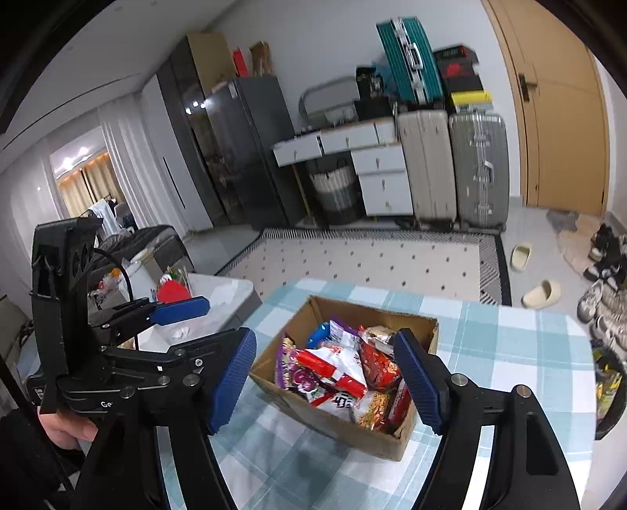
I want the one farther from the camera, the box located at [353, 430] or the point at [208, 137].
The point at [208, 137].
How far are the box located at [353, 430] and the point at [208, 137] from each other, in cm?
About 271.9 centimeters.
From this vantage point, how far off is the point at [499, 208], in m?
About 1.159 meters.
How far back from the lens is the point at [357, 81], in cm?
About 119.4 centimeters.
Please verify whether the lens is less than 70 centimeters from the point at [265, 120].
No.
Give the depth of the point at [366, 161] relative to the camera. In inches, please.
About 57.7 inches.
